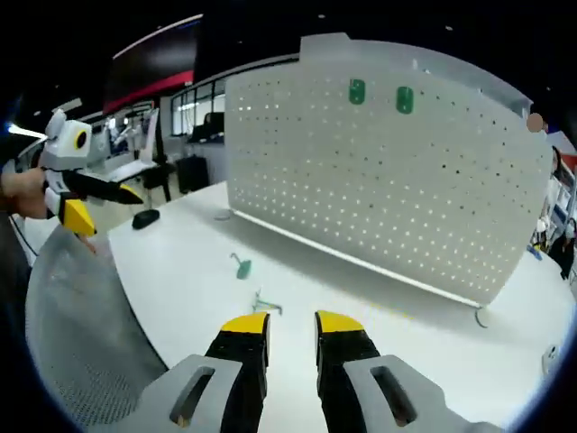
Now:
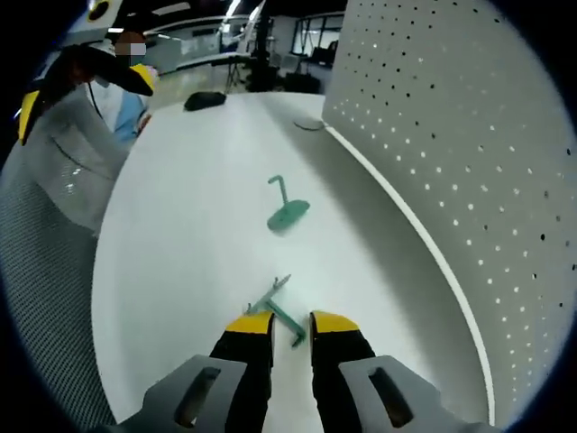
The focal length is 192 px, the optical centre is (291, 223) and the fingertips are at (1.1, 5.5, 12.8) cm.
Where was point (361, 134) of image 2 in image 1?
[261, 211]
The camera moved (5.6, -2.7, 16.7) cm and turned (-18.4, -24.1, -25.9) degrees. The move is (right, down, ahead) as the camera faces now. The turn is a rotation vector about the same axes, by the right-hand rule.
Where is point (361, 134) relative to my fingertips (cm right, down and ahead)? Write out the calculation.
Same point in image 1: (261, 211)
Lens distortion: too large to triangulate
Estimated depth: about 24.6 cm
Right of the camera: about 10.3 cm
Down from the camera: about -13.0 cm
Offset = (right, down, depth) - fingertips = (10.3, -13.0, 24.6) - (1.1, 5.5, 12.8) = (9.2, -18.5, 11.8) cm
Between the fingers? no
